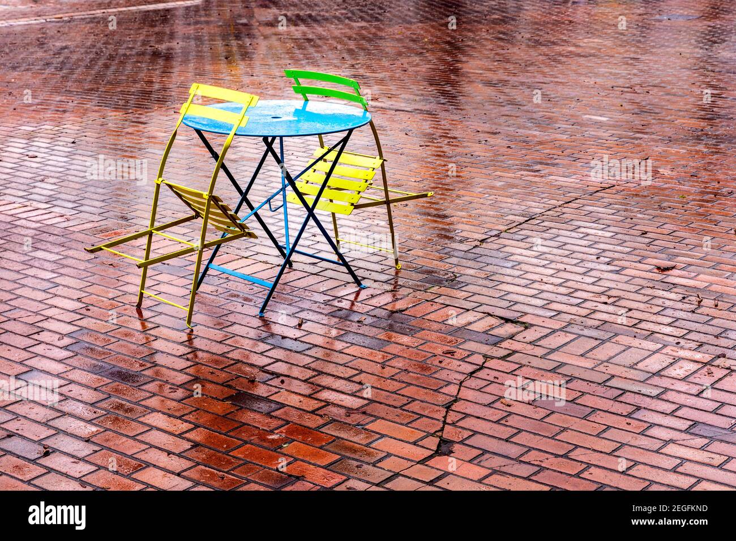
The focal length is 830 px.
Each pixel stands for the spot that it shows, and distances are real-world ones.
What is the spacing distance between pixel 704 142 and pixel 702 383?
4.84 meters

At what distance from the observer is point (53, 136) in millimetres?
8789

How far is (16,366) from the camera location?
428 cm

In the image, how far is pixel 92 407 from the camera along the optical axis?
392 centimetres

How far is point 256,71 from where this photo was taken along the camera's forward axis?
40.7 ft

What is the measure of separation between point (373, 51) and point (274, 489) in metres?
11.9

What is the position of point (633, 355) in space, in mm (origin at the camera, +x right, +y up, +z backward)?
(1383, -440, -4340)

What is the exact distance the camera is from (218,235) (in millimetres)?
6316

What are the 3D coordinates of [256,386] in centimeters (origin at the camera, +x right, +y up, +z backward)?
(-55, -57, -412)

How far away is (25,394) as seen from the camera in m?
4.02

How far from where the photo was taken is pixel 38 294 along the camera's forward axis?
5.08 meters

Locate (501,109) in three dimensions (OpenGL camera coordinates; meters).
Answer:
(1.58, 1.90, -9.84)

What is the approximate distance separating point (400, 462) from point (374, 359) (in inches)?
36.4

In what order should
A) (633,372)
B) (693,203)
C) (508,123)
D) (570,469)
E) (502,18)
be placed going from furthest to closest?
1. (502,18)
2. (508,123)
3. (693,203)
4. (633,372)
5. (570,469)

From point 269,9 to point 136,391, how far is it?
59.5ft

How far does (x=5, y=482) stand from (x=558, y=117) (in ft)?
24.3

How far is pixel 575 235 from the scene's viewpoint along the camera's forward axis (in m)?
5.95

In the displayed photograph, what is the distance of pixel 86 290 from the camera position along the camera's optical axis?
16.9ft

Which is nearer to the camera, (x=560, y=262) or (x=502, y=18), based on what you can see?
(x=560, y=262)

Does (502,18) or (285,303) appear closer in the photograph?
(285,303)

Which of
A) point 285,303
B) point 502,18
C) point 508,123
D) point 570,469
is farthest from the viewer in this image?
point 502,18

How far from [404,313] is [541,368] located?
96cm

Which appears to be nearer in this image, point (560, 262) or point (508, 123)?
point (560, 262)
